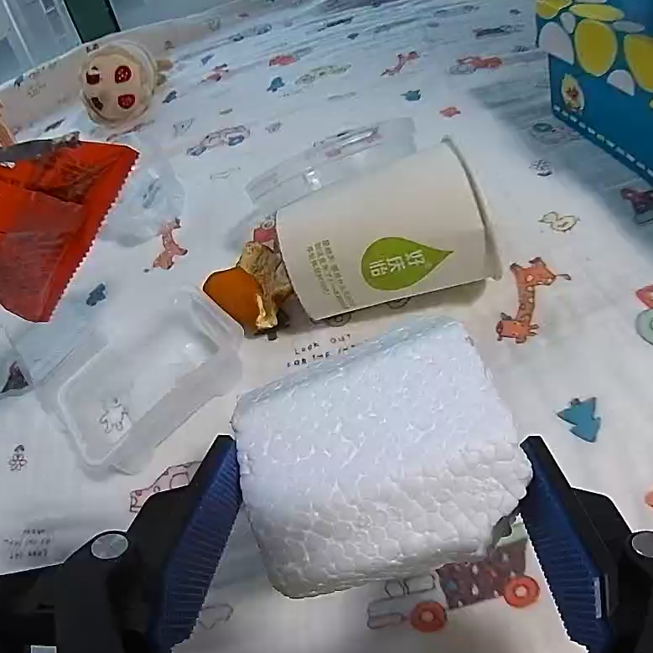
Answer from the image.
### Towing the white foam block at (377, 458) and the paper cup away from the lens together, is the paper cup the trailing one?
(a) yes
(b) no
b

### Would the white foam block at (377, 458) need a longer hook than the paper cup to pull it in to the camera?
(a) no
(b) yes
a

